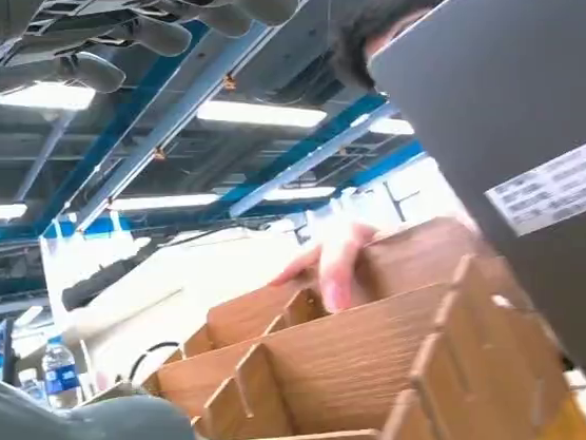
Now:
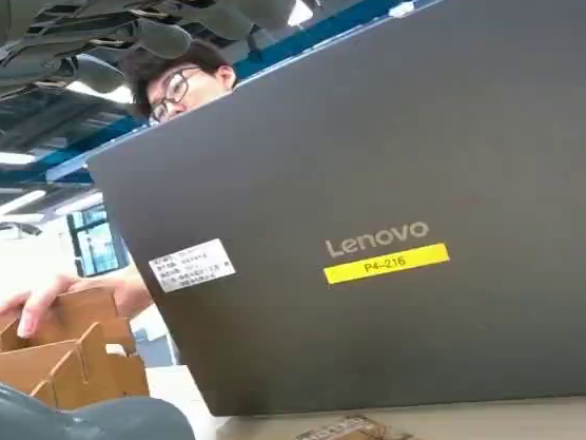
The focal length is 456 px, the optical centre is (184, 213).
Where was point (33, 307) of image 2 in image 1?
[332, 264]
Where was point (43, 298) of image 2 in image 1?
[343, 251]
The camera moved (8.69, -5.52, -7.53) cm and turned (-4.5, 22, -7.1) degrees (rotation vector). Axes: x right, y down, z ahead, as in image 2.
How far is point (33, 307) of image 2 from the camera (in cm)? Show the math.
Same point in image 1: (332, 264)
Lens distortion: small
Corrected for the turn = (332, 264) rotated by (4.5, -22, 7.1) degrees = (147, 233)
Parallax in x = 147 - 33 = 114 px
Pixels from centre = 147 - 184 = -37 px
Depth = (focal length * move right - pixels from centre * move ahead) / parallax = (456 * 8.69 - (-37) * (-7.53)) / 114 = (3962.64 - 278.61) / 114 = 3684.03 / 114 = 32.3 cm
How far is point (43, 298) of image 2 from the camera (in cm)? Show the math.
Same point in image 1: (343, 251)
Lens distortion: small
Corrected for the turn = (343, 251) rotated by (4.5, -22, 7.1) degrees = (159, 221)
Parallax in x = 159 - 43 = 116 px
Pixels from centre = 159 - 184 = -25 px
Depth = (focal length * move right - pixels from centre * move ahead) / parallax = (456 * 8.69 - (-25) * (-7.53)) / 116 = (3962.64 - 188.25) / 116 = 3774.39 / 116 = 32.5 cm
